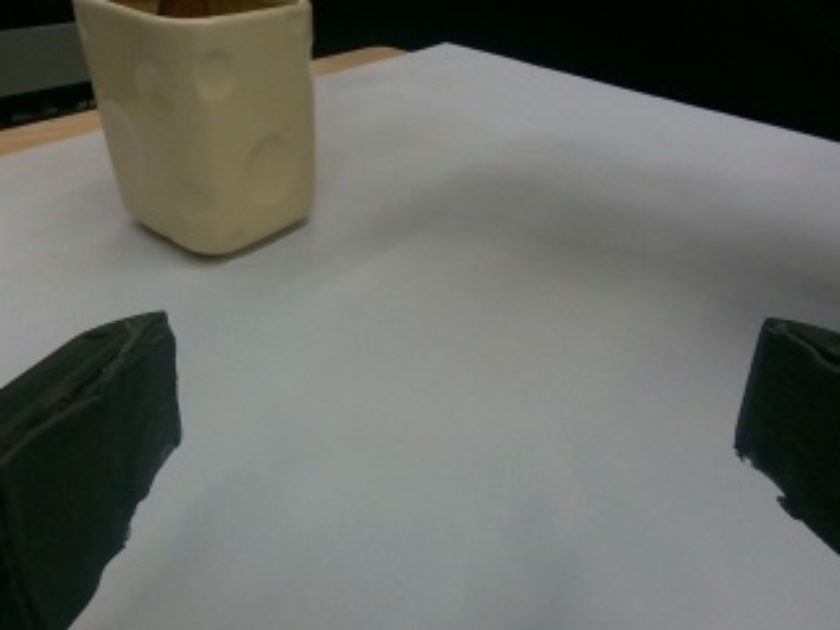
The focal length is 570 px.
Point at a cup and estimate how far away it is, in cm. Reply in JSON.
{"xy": [200, 80], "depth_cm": 22.8}
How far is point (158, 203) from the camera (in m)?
0.273
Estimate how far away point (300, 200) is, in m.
0.302
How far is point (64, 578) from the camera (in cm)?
6.3
